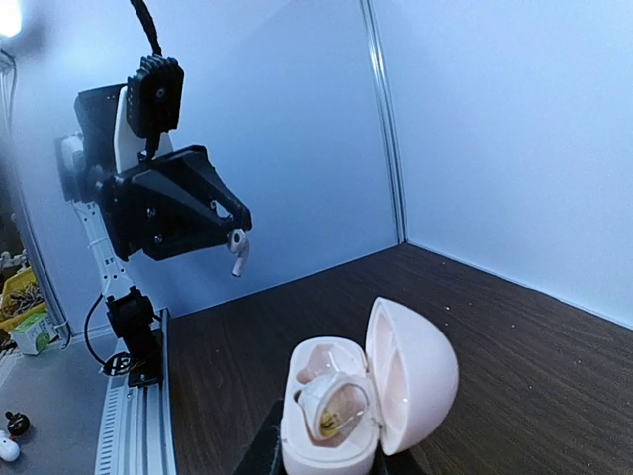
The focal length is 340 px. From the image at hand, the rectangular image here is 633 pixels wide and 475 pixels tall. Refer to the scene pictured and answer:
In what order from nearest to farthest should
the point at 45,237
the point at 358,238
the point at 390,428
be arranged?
the point at 390,428 < the point at 45,237 < the point at 358,238

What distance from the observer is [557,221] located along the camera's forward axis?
53.8 cm

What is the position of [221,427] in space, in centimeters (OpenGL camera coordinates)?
(-14.1, -27.1, -40.4)

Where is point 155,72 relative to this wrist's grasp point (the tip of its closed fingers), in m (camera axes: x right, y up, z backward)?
(-0.108, 0.159, -0.088)

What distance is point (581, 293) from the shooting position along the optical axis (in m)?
0.509

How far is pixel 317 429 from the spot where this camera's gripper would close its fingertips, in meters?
0.030

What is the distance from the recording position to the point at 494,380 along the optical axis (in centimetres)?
40.0

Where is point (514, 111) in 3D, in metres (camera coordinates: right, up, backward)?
(0.388, 0.248, -0.564)

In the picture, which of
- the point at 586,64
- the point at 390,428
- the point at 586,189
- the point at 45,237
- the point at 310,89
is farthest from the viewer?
the point at 310,89

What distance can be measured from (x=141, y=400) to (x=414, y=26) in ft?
3.327

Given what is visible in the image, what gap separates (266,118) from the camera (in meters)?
0.806

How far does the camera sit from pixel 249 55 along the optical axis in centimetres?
75.1

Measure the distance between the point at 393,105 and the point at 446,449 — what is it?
87.2 cm

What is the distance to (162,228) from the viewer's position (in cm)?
21.9

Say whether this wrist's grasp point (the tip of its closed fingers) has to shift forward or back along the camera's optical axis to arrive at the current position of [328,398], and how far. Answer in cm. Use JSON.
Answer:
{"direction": "back", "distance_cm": 2.2}

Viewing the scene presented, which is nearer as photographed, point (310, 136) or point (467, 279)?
point (467, 279)

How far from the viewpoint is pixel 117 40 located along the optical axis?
60.0 centimetres

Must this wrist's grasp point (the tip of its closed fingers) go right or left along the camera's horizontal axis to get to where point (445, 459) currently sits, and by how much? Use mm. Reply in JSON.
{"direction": "right", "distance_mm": 139}

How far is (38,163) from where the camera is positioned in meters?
0.581

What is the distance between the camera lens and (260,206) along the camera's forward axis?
849 millimetres

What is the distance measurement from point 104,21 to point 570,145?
40.71 inches

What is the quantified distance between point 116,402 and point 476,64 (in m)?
0.966

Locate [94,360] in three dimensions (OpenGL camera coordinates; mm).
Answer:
(-497, -275, -584)

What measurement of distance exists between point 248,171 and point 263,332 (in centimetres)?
39.8

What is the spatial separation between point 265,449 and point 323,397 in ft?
0.076

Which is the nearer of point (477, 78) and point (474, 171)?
point (477, 78)

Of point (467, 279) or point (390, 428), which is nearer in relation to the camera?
point (390, 428)
